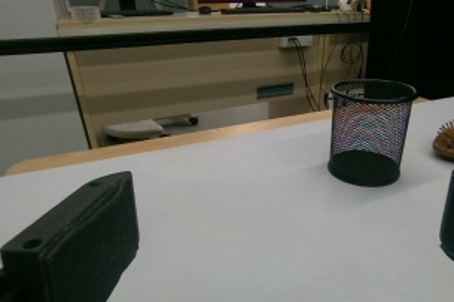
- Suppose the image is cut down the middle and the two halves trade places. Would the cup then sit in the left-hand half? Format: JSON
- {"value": "yes"}
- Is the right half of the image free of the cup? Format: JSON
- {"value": "no"}
